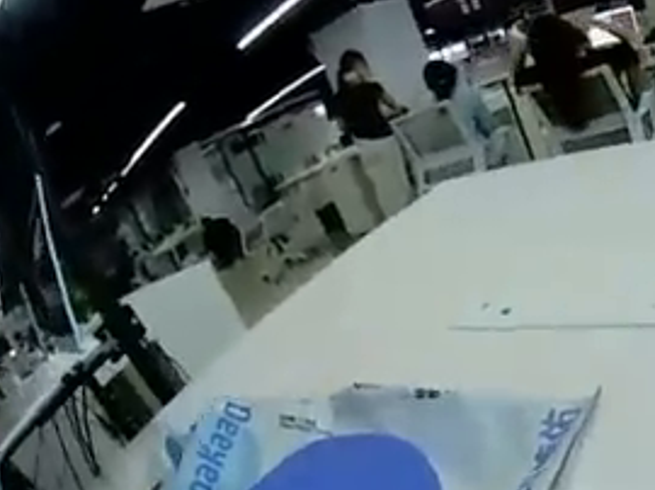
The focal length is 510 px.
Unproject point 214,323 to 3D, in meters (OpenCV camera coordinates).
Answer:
(-0.516, 0.325, 2.257)

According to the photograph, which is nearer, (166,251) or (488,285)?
(488,285)

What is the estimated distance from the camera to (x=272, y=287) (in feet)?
15.192

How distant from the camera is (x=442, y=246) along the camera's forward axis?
74.2cm

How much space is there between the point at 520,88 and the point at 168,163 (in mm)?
4406

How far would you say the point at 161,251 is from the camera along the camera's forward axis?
5548mm

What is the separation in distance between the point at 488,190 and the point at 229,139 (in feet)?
16.881

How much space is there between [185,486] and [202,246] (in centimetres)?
539.5

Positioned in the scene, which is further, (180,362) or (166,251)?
(166,251)

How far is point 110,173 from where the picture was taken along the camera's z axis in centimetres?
538.1

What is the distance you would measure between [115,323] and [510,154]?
2.861 m

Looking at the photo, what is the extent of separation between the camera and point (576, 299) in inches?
16.33

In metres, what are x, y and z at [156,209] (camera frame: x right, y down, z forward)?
(-1.976, -0.466, 5.649)

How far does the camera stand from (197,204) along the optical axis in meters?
5.684

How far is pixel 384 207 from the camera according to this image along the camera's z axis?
400.4 centimetres

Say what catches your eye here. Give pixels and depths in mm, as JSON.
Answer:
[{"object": "packet", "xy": [510, 447], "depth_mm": 164}, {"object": "thin strip", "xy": [607, 309], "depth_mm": 372}]

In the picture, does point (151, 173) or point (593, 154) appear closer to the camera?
point (593, 154)

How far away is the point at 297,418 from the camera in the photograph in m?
0.252
